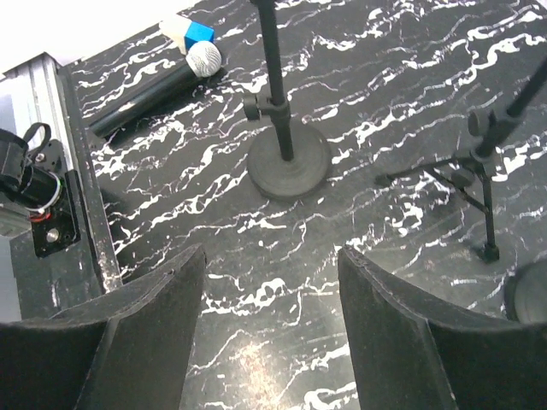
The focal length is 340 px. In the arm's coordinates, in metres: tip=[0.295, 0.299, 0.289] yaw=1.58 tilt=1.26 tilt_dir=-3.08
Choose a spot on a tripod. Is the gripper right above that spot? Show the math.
Tripod: at (494, 124)
Spot straight below the gripper: (314, 311)
Offset right in the picture ≈ 0.160 m
Offset up in the picture ≈ 0.124 m
Picture right, in the arm's axes = (cos(yaw), sin(yaw)) = (cos(1.58), sin(1.58)) = (-0.009, 1.000)
Picture up, in the arm's axes = (-sin(yaw), cos(yaw)) = (-1.000, -0.009)
Move = offset right × picture right + offset up × picture up = 0.160 × (-0.009, 1.000) + 0.124 × (-1.000, -0.009) = (-0.125, 0.159) m
Target = tip + move = (0.295, 0.299) + (-0.125, 0.159) = (0.170, 0.458) m
Length of the move = √((-0.125)² + 0.159²) = 0.202 m
Lined up (within 0.02 m)? 0.202 ≥ 0.02, so no
